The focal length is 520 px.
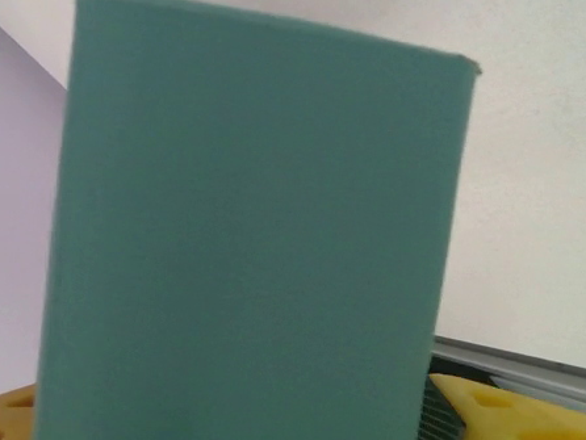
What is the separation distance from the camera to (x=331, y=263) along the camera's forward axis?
0.061 meters

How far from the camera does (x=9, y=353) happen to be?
68.1 cm

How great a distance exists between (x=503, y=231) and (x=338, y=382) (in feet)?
0.770

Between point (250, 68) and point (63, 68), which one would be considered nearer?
point (250, 68)

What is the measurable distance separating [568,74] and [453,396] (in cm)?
13.9

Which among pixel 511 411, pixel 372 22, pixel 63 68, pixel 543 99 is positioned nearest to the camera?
pixel 511 411

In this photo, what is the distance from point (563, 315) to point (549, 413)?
0.827 ft

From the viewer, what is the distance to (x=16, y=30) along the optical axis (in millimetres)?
605

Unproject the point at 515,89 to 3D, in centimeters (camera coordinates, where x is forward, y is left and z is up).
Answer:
(19.7, -8.3, 4.9)

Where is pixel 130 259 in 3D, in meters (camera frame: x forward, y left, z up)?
(0.056, 0.018, -0.004)

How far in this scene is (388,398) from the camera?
6.5cm

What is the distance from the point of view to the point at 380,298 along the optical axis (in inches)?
2.48

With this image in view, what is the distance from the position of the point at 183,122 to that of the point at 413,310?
35 mm

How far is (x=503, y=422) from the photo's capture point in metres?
0.075

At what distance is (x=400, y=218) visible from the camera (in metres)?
0.062

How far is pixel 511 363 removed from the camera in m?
0.403

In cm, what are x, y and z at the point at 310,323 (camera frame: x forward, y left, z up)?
(6.2, -0.2, -1.2)

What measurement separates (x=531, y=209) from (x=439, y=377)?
18.0 centimetres

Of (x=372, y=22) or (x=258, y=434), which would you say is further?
(x=372, y=22)

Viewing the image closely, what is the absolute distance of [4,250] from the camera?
67.8 cm

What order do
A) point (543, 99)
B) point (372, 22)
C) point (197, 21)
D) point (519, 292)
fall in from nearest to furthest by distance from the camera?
point (197, 21) → point (543, 99) → point (372, 22) → point (519, 292)

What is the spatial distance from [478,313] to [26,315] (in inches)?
23.59

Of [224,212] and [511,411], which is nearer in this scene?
[224,212]
